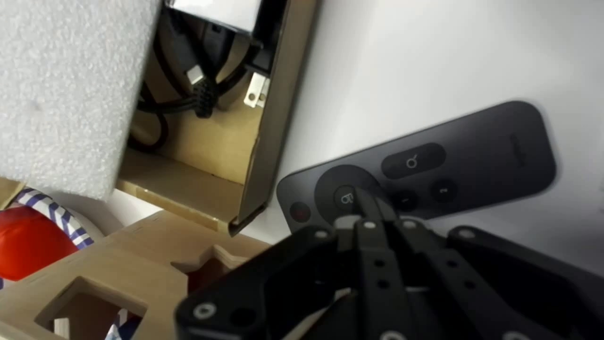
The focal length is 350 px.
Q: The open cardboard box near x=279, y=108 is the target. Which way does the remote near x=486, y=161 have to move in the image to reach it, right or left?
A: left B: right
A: A
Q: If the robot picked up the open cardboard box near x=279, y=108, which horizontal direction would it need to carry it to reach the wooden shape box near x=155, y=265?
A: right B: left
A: B
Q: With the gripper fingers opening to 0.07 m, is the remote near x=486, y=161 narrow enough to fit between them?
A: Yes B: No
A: A
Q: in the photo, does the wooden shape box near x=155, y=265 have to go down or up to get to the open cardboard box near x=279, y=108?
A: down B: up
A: B
